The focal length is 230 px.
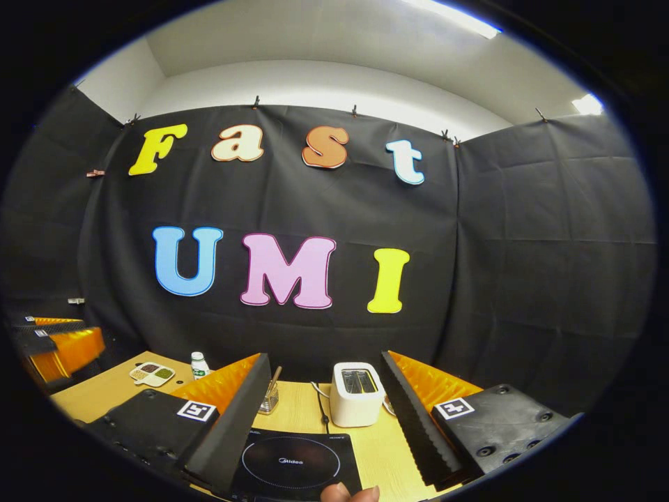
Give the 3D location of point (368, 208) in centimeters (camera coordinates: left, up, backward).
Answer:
(-15.8, 22.1, -99.7)

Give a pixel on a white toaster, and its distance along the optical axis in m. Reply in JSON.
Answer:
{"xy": [355, 394], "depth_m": 0.457}

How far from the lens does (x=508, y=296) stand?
0.75m

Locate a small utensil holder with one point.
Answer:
(270, 397)

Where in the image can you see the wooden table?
(386, 453)

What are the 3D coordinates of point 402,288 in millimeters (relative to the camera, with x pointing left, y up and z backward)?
(-312, -191, -980)

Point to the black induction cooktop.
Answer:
(295, 464)

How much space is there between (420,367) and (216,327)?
37.16 inches

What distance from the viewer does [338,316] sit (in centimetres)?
91.4

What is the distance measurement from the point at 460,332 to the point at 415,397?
1085mm

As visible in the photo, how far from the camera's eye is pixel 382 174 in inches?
40.82

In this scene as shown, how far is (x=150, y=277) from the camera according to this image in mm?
747

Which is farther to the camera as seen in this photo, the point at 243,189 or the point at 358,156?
the point at 358,156

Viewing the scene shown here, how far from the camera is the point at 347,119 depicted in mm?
1063

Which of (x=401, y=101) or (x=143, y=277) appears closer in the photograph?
(x=143, y=277)

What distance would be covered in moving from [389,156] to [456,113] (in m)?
1.04

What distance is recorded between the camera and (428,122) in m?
1.25

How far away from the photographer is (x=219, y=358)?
2.620 ft

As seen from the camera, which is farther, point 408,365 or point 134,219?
point 134,219

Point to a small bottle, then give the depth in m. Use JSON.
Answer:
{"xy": [198, 364], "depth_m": 0.497}

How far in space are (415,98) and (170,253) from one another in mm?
1979

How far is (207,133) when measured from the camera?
88.2 centimetres
